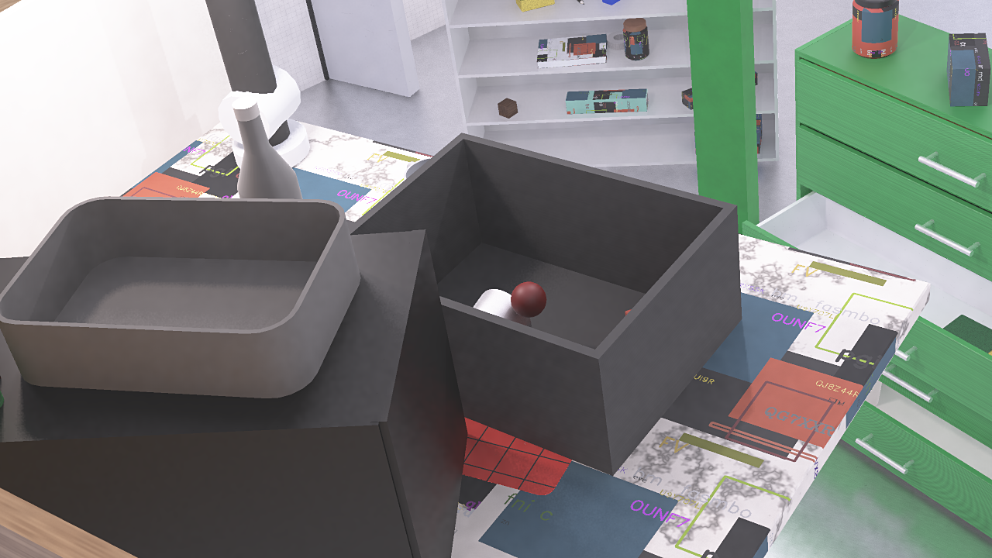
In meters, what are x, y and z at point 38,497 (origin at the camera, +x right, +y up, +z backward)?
(-0.430, -0.205, -1.328)

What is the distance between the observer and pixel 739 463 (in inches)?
60.61

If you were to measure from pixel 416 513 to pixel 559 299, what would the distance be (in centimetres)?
53.3

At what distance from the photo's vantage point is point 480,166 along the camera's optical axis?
1.838 m

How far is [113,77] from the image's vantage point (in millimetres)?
2091

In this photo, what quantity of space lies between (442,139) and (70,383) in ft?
8.862

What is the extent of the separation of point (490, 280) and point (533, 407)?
1.071 ft

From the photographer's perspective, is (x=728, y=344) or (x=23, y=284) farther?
(x=728, y=344)

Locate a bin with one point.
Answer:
(183, 287)

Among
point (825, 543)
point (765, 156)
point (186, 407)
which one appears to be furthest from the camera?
point (765, 156)

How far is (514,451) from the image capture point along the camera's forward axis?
63.07 inches

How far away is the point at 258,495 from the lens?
4.271 ft

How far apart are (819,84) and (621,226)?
3.334 feet

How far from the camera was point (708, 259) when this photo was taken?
63.12 inches

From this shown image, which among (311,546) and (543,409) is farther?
(543,409)

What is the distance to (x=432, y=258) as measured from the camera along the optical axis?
6.045 ft

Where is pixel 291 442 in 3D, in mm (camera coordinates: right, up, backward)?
(-182, -145, -1256)

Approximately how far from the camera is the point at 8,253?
79.24 inches
